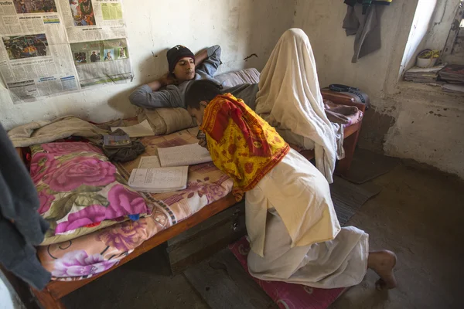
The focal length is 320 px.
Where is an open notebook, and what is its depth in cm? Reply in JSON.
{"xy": [159, 179], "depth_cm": 159.0}
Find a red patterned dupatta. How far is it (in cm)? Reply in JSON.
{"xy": [240, 142], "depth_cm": 150.5}
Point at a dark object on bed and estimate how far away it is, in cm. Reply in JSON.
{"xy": [124, 150], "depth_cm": 183.6}
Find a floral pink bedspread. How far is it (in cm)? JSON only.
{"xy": [142, 229], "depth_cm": 132.2}
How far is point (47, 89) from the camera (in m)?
1.970
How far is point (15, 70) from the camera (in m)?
1.821
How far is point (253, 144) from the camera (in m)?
1.479
